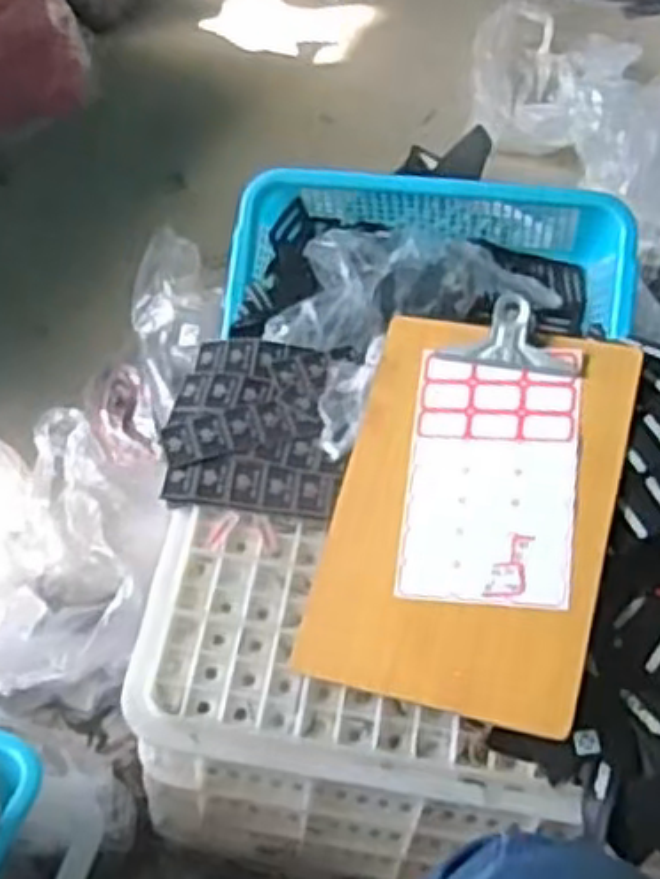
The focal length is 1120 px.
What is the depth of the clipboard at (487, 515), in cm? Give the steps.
Edges: (520, 297), (409, 703)
Real size ≈ 30.5 cm
Size in the image = √((520 - 409)² + (703 - 297)²) = 421 px
Distance = focal length × real size / size in the image = 1120 × 30.5 / 421 = 81.1 cm
